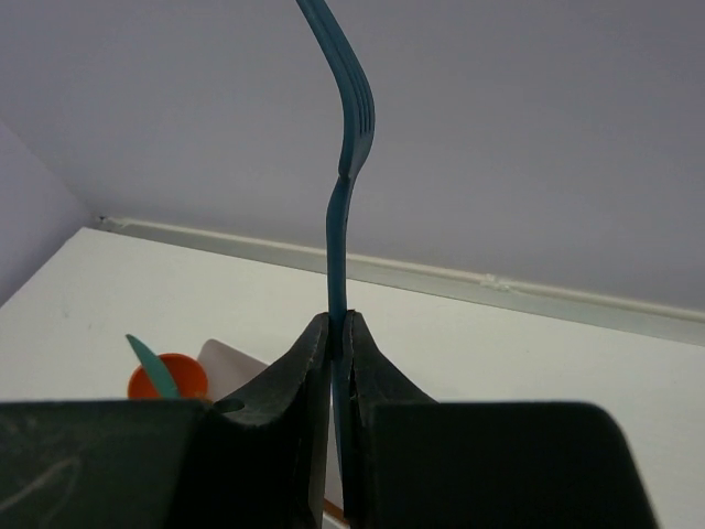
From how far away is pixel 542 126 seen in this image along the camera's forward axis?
0.908 ft

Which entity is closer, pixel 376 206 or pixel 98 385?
pixel 376 206

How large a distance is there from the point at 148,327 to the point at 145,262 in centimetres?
11.6

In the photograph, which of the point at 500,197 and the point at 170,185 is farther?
the point at 170,185

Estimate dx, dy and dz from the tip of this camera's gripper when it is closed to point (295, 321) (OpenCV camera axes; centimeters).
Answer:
(-5.2, 3.3, 27.7)

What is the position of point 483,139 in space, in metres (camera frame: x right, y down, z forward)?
(0.090, -0.090, 0.303)

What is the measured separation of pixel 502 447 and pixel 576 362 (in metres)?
0.340

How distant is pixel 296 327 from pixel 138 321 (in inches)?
7.86

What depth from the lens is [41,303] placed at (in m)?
0.561

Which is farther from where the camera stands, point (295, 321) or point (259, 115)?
point (295, 321)

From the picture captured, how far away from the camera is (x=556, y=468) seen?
0.031 meters

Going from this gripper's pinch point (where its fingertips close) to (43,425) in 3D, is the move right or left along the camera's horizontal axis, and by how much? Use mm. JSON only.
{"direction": "left", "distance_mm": 19}

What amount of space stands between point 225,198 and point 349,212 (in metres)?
0.167

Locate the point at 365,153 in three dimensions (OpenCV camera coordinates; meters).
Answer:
(0.003, -0.033, 0.127)

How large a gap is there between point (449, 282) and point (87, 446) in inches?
16.01

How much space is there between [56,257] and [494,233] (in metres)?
0.608

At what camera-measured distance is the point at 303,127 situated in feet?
1.199

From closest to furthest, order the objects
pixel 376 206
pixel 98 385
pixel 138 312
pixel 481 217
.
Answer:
pixel 481 217
pixel 376 206
pixel 98 385
pixel 138 312

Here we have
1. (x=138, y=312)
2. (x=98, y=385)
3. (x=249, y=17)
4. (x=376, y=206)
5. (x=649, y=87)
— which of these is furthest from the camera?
(x=138, y=312)

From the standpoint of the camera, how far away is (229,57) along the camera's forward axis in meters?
0.334

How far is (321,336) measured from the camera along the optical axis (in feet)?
0.392

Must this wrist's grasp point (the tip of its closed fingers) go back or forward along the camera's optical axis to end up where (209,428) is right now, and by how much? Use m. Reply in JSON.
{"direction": "back", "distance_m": 0.116}

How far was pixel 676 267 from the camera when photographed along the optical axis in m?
0.317

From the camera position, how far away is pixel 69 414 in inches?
1.32

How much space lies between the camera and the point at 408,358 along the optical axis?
0.367 metres

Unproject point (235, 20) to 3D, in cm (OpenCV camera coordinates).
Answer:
(-8.5, -17.5, 30.6)

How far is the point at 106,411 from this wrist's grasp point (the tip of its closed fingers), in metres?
0.117
